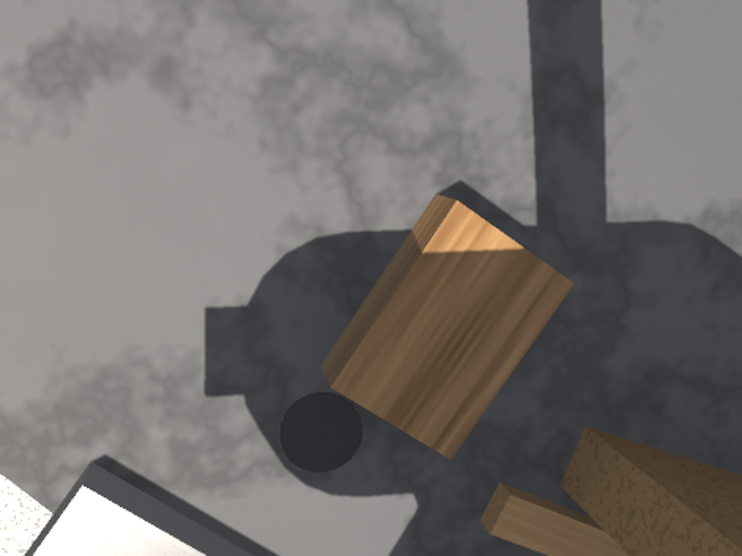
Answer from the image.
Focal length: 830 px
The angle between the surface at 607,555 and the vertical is 90 deg.
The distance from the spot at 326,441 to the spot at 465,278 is 6 cm.
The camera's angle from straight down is 15 deg.
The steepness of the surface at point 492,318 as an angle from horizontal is 0 deg.
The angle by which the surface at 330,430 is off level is 0 deg.
